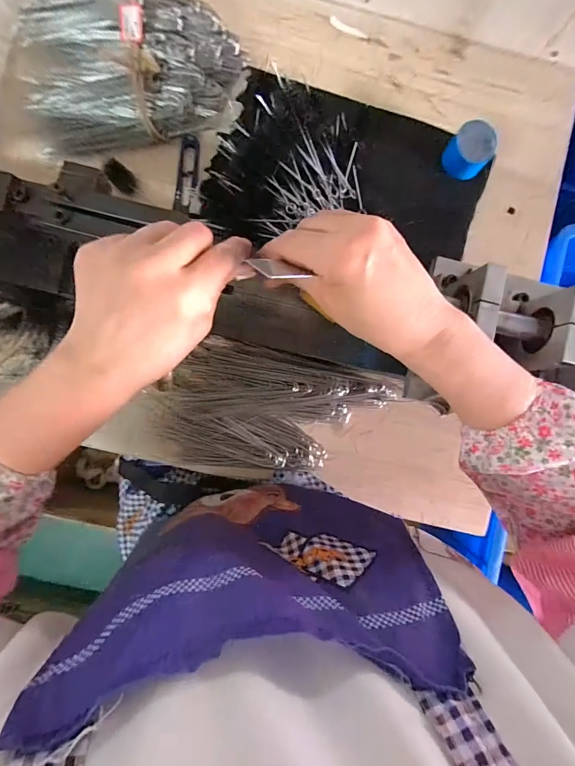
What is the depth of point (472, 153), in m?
0.415
